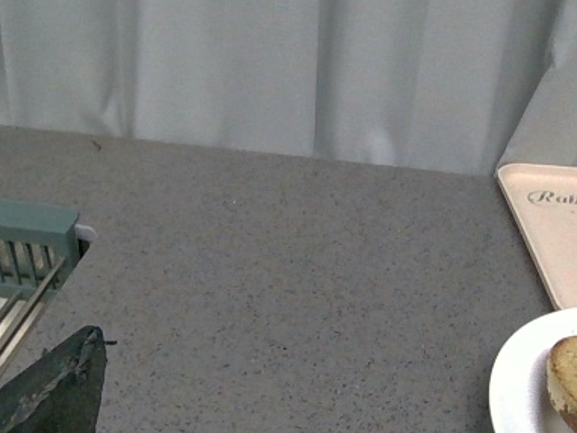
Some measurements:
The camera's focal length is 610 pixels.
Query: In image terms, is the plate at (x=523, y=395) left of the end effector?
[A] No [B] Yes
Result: A
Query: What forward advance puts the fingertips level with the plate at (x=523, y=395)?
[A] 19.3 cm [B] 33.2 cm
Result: A
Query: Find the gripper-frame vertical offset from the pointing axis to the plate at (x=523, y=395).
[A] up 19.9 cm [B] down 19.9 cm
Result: B
